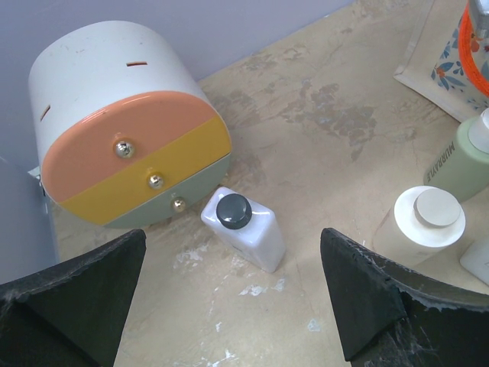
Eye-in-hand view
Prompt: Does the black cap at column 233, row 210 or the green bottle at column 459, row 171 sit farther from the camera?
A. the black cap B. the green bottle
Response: B

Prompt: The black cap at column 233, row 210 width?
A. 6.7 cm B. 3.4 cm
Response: B

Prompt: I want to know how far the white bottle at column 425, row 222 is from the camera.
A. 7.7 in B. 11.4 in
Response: B

